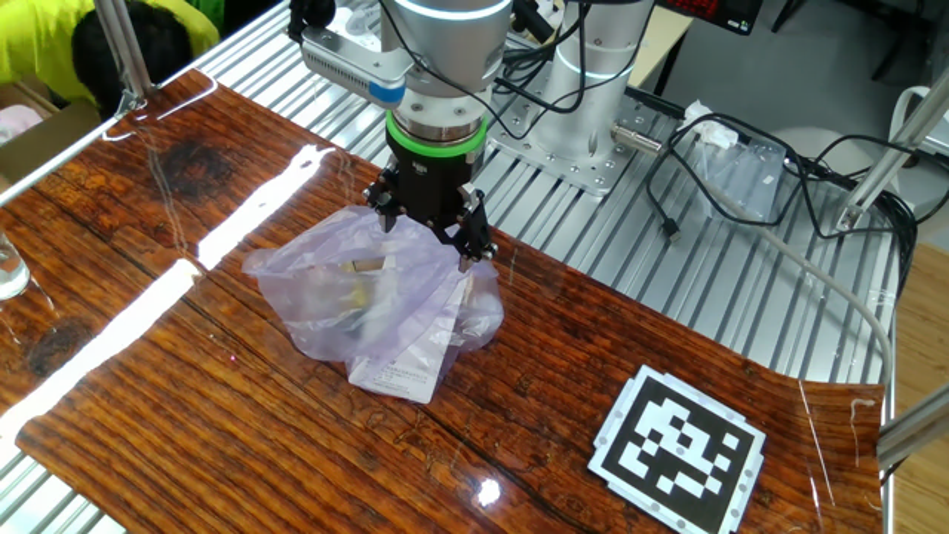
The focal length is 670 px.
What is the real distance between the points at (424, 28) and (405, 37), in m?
0.019
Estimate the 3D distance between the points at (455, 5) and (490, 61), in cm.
6.3
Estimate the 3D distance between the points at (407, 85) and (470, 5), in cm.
8.8
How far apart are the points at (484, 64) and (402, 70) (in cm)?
6.2
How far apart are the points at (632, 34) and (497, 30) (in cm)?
54.3
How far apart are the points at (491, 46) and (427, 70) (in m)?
0.050
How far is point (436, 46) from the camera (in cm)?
47.9
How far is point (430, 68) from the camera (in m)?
0.495
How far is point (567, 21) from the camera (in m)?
0.998
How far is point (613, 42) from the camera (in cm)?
96.8
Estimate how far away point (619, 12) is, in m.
0.933
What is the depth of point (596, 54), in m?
0.986
